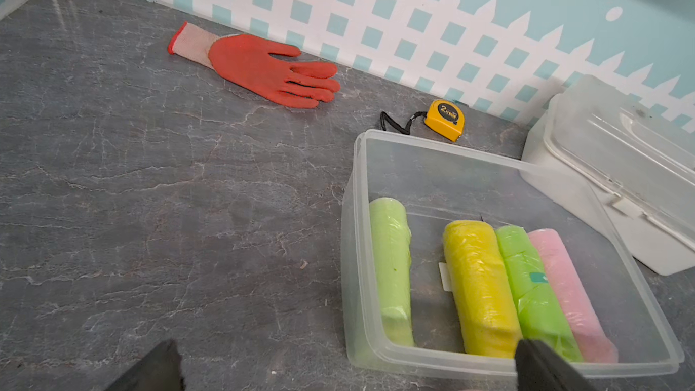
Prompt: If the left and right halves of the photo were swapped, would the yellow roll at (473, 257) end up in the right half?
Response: No.

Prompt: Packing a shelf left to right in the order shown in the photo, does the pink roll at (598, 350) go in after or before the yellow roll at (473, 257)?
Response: After.

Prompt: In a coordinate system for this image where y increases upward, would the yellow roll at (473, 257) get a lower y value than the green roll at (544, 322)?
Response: No.

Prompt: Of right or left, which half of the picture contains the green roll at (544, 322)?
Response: Right.

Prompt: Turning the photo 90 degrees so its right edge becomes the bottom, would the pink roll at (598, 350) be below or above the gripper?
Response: Below.

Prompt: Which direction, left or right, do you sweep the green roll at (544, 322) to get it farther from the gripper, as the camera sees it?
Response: Right.

